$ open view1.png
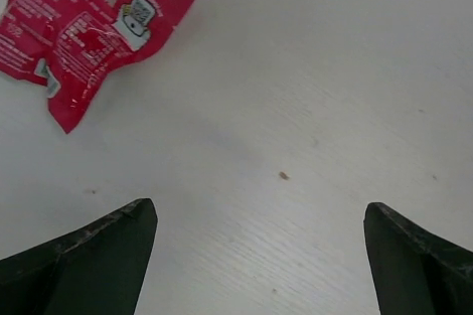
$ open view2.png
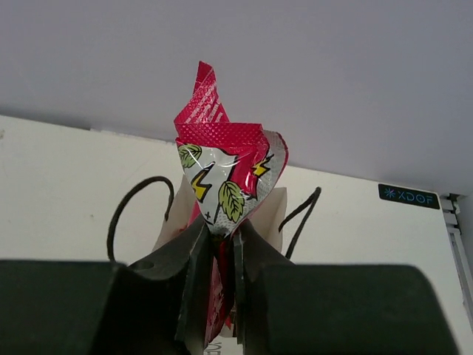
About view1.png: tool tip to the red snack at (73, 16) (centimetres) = 15.1
